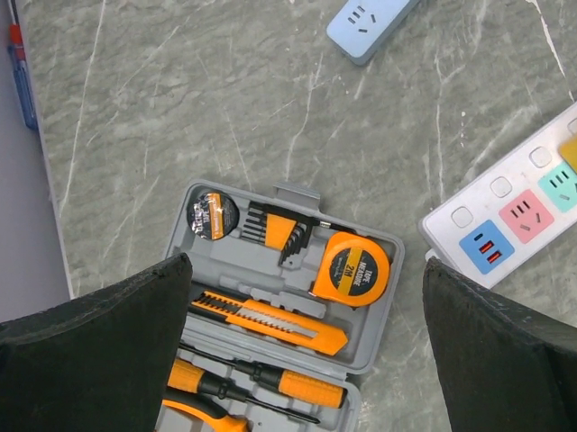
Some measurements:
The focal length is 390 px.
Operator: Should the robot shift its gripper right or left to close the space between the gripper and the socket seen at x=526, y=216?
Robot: Right
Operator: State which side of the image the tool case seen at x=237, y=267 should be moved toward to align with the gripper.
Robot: Right
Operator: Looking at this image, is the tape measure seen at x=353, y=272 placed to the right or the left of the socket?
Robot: Left
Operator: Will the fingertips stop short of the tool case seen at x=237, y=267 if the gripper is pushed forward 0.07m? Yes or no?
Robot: Yes
